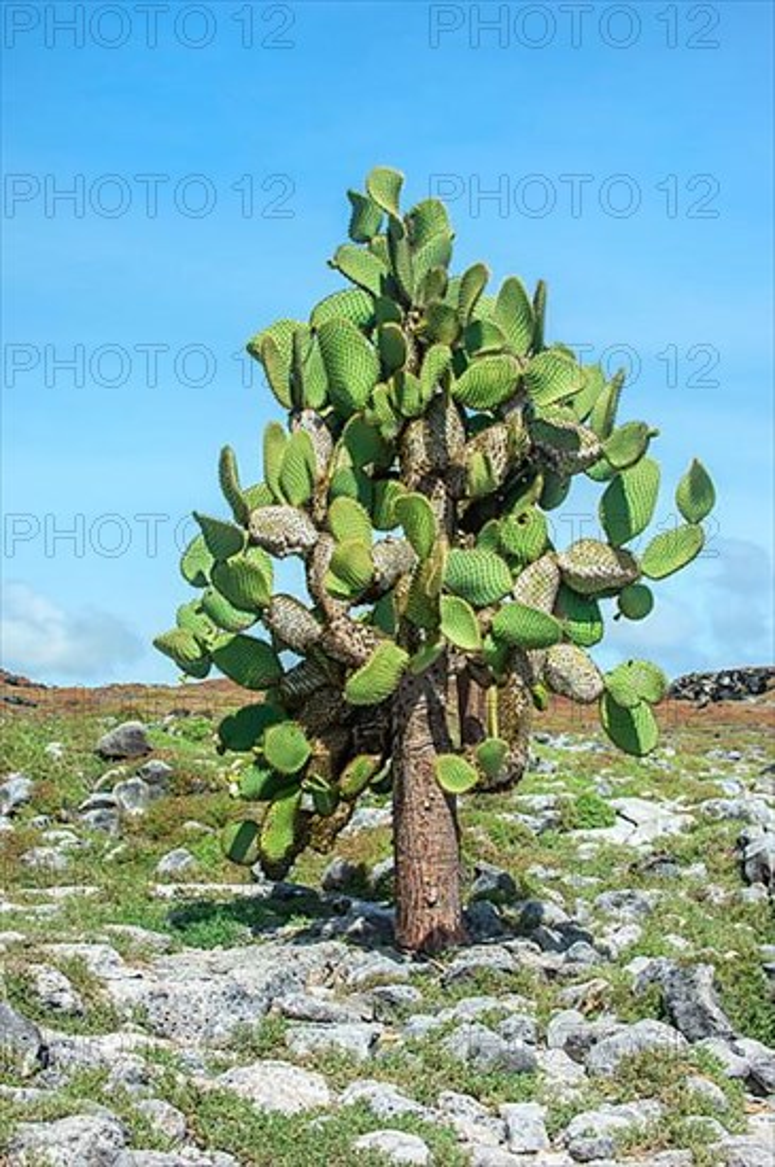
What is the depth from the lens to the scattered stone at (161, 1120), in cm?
960.2
